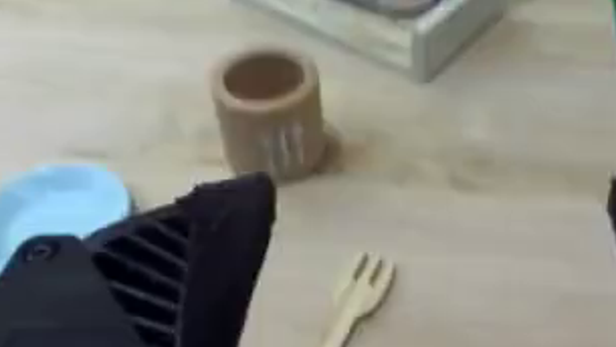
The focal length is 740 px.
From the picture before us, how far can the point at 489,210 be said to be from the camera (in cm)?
41.1

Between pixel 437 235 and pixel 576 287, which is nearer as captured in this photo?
pixel 576 287

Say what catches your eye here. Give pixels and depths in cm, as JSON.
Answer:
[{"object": "brown container", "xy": [265, 113], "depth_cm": 40.2}, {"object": "wooden fork", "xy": [344, 319], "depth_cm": 37.0}]

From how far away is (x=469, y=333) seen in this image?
35.9cm

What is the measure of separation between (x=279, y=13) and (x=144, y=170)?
0.166 metres

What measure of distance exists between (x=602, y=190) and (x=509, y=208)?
0.057 meters

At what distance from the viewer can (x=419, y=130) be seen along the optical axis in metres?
0.461

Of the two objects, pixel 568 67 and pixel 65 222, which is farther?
pixel 568 67

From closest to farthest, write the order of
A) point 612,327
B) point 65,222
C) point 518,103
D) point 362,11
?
point 612,327 < point 65,222 < point 518,103 < point 362,11

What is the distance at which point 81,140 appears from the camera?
48.3cm

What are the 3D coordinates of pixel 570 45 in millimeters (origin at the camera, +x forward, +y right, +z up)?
(509, 189, 93)

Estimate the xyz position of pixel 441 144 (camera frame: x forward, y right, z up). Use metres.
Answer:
(0.450, 0.082, 0.018)

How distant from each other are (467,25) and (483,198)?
0.153 meters

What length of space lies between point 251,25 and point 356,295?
0.828 ft

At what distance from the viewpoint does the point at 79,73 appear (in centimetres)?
52.9

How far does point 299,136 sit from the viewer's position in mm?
417

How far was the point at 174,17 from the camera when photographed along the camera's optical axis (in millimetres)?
567

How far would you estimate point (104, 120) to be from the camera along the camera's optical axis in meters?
0.494
